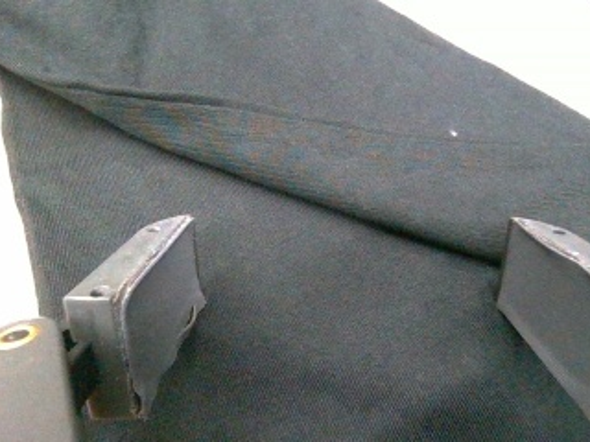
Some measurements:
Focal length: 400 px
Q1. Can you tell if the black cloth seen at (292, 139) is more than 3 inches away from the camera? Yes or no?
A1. yes

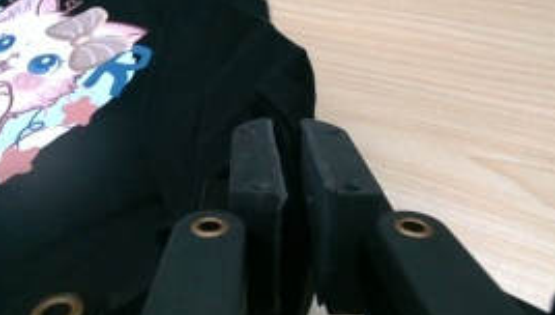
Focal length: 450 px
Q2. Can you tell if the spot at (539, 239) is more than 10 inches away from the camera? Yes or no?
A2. no

